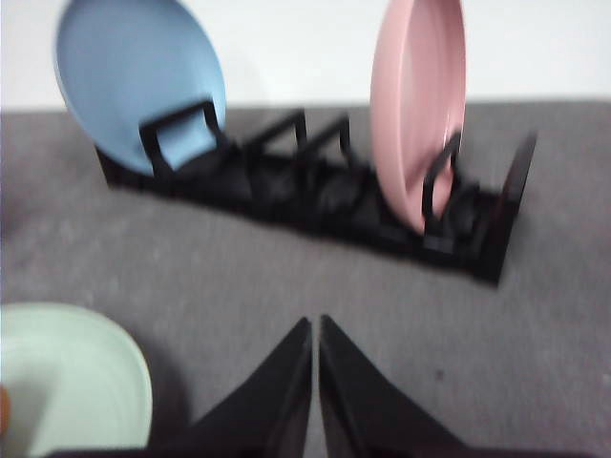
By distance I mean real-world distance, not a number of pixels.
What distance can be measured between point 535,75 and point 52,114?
75.6cm

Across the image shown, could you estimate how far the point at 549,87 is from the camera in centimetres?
67.2

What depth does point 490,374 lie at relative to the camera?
0.823 ft

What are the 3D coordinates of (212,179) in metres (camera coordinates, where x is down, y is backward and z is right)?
(-0.051, -0.460, -0.108)

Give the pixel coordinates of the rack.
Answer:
(315, 186)

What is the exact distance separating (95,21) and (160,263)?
24.5cm

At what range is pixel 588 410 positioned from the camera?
229mm

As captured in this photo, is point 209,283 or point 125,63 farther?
point 125,63

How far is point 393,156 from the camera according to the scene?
26.7 centimetres

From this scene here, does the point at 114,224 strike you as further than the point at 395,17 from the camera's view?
Yes

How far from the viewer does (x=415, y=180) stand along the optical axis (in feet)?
1.201

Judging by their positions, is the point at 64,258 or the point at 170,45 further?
the point at 170,45

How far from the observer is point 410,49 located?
332 millimetres

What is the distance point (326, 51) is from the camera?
2.180 ft

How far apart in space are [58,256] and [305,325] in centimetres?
32.2

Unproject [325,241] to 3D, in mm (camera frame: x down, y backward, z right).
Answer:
(12, -369, 10)

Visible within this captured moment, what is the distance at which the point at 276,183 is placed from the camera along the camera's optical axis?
15.44 inches

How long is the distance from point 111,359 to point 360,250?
0.197 meters
